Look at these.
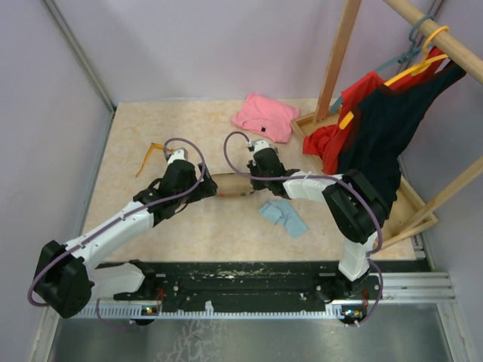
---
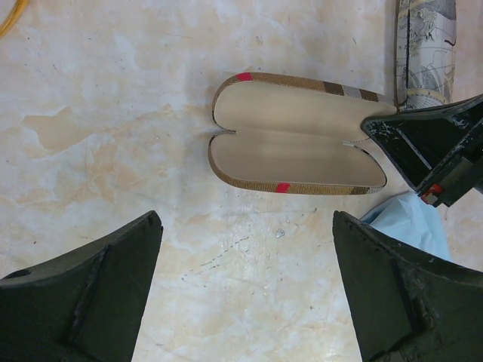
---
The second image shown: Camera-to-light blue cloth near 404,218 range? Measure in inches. I'd say 12 inches.
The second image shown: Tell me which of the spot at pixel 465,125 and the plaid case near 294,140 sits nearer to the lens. The spot at pixel 465,125 is in front.
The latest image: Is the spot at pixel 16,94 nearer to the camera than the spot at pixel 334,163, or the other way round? I'd say the spot at pixel 16,94.
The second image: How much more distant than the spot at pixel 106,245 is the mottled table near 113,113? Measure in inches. 5 inches farther.
